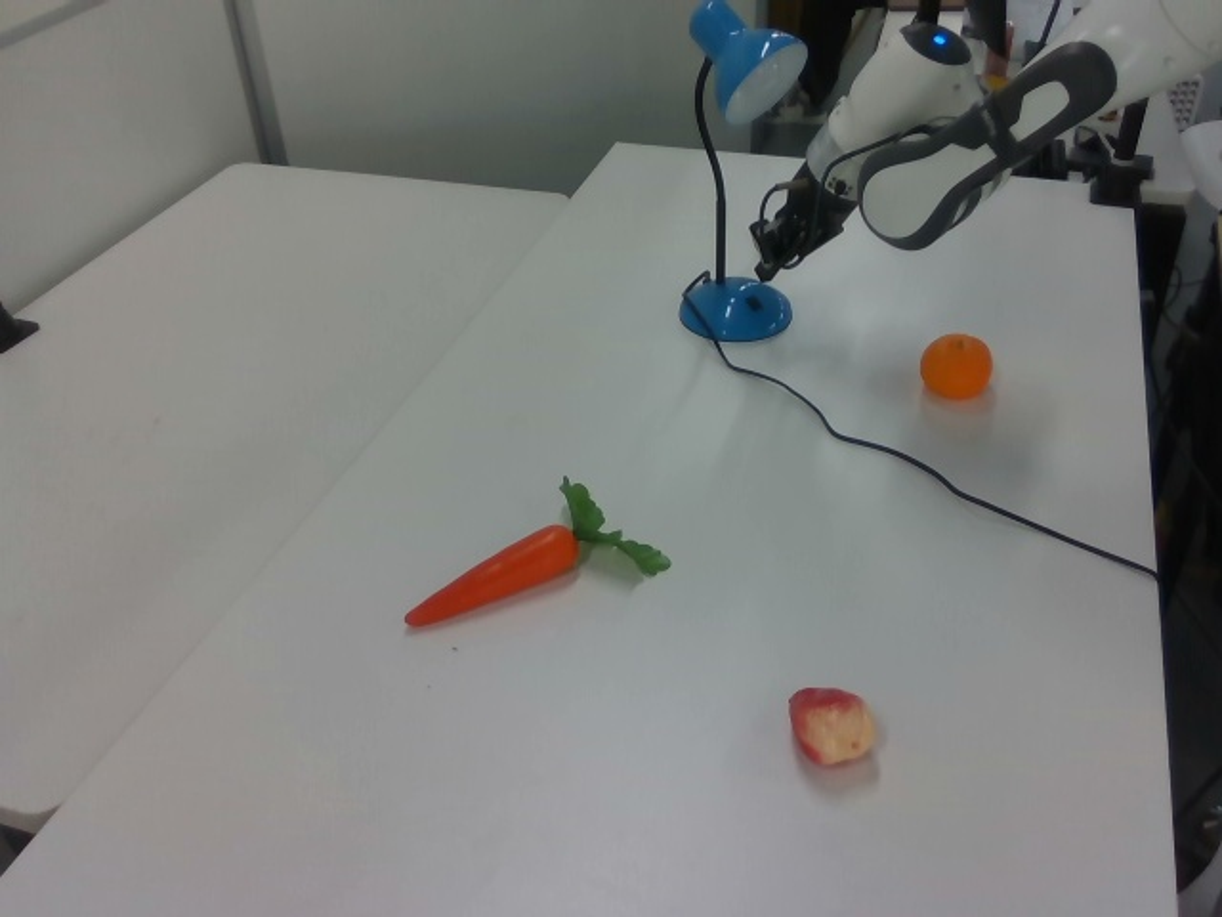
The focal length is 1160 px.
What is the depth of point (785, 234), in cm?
128.9
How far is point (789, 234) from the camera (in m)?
1.292
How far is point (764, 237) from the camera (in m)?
1.277
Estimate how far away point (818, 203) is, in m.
1.235
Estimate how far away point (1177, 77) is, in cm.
94.1
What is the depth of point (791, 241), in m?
1.302
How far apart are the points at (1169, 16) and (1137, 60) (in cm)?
3.8
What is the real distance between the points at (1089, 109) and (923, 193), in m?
0.154
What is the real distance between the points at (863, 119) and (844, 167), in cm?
5.7
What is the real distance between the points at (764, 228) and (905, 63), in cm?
25.0
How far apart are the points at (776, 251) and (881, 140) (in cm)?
21.7
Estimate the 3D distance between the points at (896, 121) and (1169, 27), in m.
0.269
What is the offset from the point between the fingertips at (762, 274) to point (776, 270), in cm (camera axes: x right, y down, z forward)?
1.3, -0.1, -2.0
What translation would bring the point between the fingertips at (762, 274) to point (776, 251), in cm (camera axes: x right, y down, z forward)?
0.9, -1.9, -4.8
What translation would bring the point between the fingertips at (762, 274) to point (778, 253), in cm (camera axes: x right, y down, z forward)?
1.0, -1.5, -5.5
